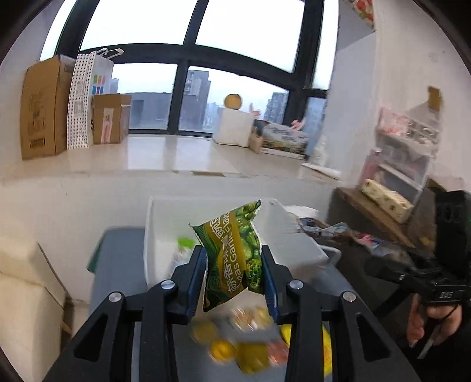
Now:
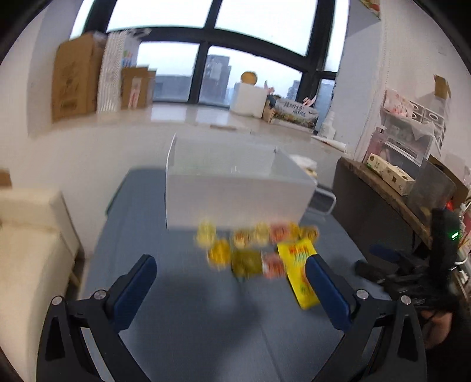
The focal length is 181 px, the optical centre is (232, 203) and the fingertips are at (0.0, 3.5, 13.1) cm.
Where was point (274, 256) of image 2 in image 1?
[281, 344]
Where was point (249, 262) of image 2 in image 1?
[256, 362]
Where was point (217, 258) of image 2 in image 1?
[220, 355]
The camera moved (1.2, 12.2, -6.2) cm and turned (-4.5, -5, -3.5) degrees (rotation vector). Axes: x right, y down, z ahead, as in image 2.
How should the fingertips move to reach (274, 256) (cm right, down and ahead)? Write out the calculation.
In image 1: (281, 344)
Lens distortion: too large to triangulate
Estimated depth ≈ 28.2 cm
Right of the camera ≈ 7.0 cm
Down from the camera ≈ 8.6 cm
From the fingertips = (right, down, depth) - fingertips = (7.0, 8.6, 28.2) - (0.0, 3.5, 13.1) = (7.0, 5.1, 15.1) cm
If I closed now, would that point be between the fingertips? no
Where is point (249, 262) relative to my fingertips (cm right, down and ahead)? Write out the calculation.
In image 1: (256, 362)
Lens distortion: too large to triangulate
Estimated depth ≈ 25.9 cm
Right of the camera ≈ 2.5 cm
Down from the camera ≈ 8.8 cm
From the fingertips = (right, down, depth) - fingertips = (2.5, 8.8, 25.9) - (0.0, 3.5, 13.1) = (2.5, 5.3, 12.8) cm
If I closed now, would that point be between the fingertips? no
